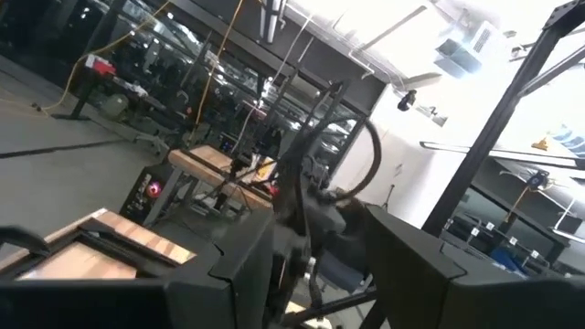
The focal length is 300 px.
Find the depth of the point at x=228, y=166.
2.25 metres
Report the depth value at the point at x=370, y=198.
4.81 metres
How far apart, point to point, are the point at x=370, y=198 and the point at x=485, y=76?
2.55 metres
